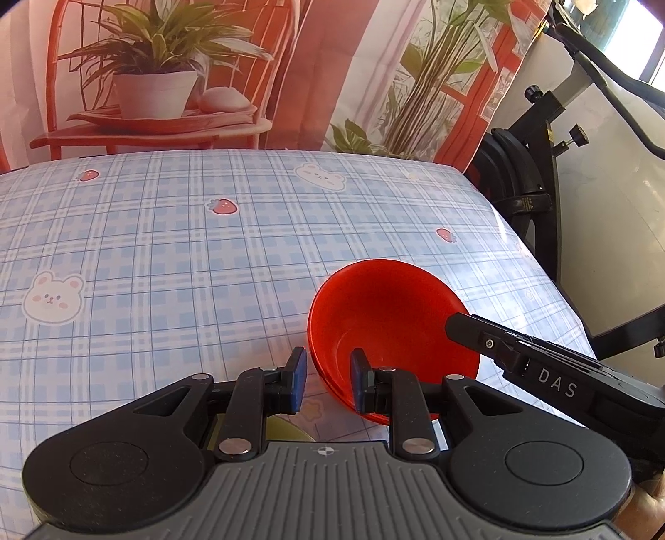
[request] how much deeper in the frame is pixel <145, 113> than pixel <73, 188>
A rough figure will do.
[reply] 15 cm
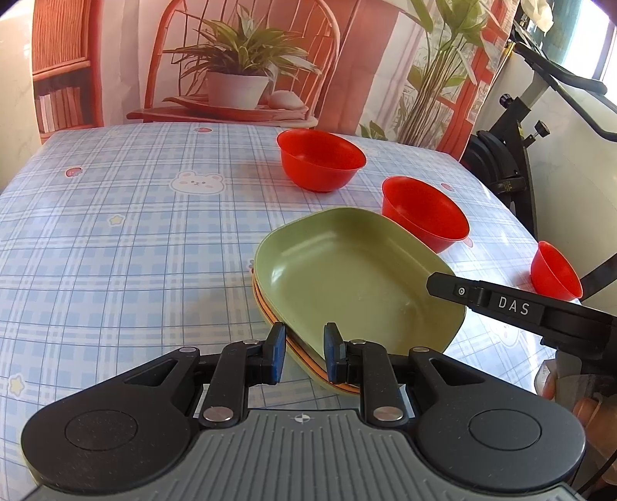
[request] how much deeper in the frame is pixel <143, 84> than pixel <422, 404>
A rough figure will do.
[reply] 43 cm
